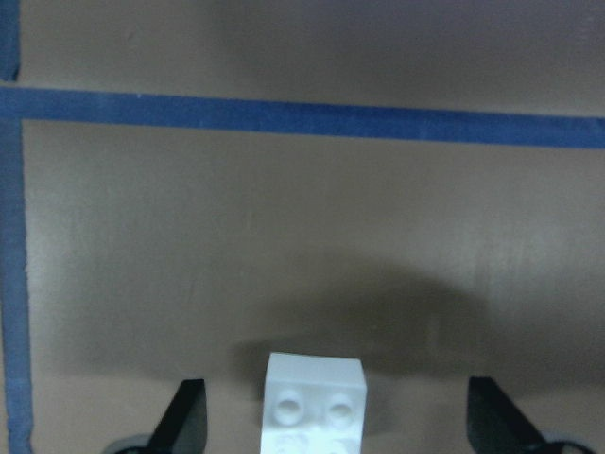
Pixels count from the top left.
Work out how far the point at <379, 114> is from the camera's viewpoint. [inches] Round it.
about 6 in
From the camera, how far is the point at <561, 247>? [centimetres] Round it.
about 15 cm
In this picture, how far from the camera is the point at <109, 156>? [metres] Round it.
about 0.15 m
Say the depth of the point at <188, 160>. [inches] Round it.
about 6 in
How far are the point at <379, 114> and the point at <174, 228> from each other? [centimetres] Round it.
about 8 cm
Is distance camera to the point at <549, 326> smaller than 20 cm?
yes
